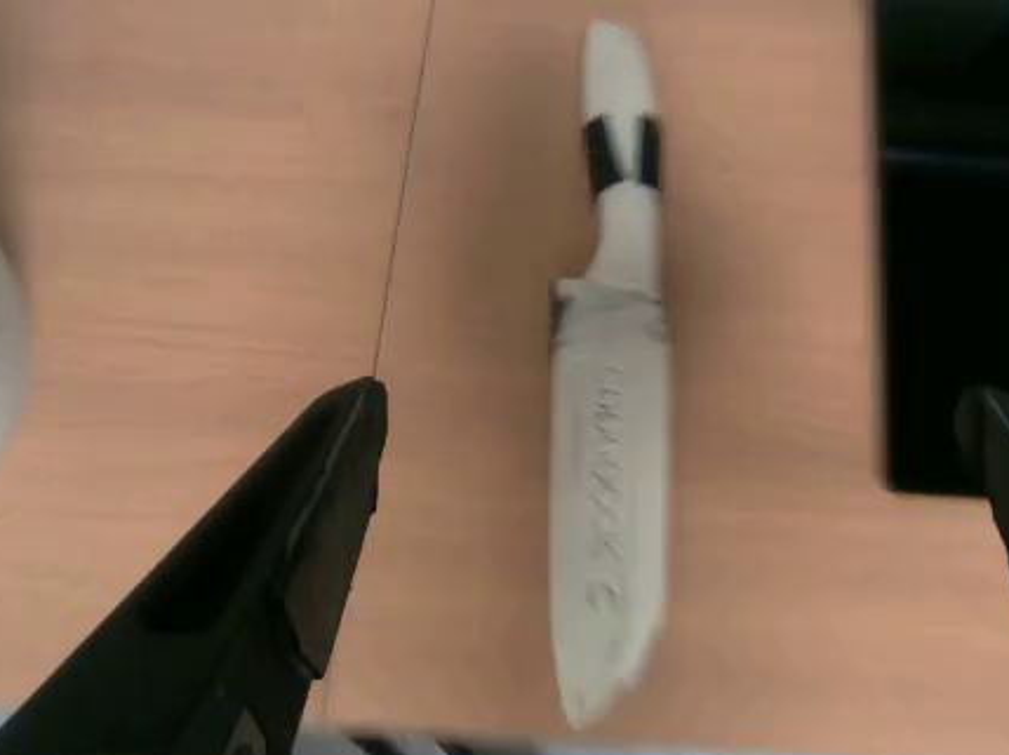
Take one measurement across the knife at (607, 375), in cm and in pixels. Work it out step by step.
True size ≈ 4.6 cm
Endpoints: (551, 375), (669, 375)
Size in pixels = 669 − 551 = 118 px
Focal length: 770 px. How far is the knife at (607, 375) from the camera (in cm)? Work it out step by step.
Distance = focal length × true size / size in pixels = 770 × 4.6 / 118 = 30.0 cm
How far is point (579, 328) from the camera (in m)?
0.302
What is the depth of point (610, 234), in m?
0.309
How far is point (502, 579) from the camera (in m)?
0.285
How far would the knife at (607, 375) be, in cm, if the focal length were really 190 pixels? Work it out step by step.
Distance = focal length × true size / size in pixels = 190 × 4.6 / 118 = 7.4 cm
